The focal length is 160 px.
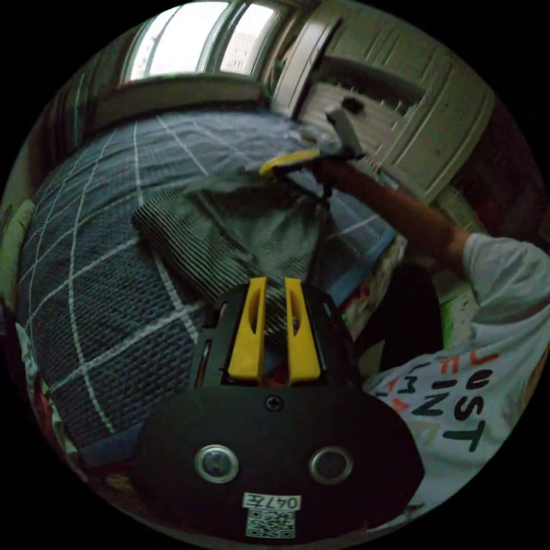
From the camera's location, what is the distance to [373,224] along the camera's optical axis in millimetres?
638

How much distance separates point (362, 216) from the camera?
0.643 m

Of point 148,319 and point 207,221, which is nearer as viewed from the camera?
point 148,319

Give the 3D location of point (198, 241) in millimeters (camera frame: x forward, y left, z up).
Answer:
(282, 148, 72)

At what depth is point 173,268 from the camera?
260 mm

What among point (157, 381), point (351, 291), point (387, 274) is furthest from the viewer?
point (387, 274)

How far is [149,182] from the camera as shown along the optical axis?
0.364 metres

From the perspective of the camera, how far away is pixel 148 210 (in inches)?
9.95

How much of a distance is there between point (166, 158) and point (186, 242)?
53.8 centimetres

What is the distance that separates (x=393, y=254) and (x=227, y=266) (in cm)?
68.7

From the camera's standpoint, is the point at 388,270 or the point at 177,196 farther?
the point at 388,270

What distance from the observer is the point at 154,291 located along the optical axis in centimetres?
23.8

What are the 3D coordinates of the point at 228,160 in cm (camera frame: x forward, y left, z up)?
(56.3, 20.3, 50.8)

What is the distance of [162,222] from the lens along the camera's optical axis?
0.256 m

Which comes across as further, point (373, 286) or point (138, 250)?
point (373, 286)

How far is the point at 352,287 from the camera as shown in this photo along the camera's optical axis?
1.220 feet

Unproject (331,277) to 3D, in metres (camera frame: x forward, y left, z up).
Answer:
(0.378, -0.132, 0.006)

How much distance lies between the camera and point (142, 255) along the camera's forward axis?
0.261 metres

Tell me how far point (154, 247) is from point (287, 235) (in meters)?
0.302

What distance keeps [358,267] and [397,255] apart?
1.207 feet

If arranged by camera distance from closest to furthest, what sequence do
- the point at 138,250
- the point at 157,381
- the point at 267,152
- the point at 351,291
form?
the point at 157,381, the point at 138,250, the point at 351,291, the point at 267,152

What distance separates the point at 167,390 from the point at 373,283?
1.817 ft

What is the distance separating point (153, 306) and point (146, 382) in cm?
12.6
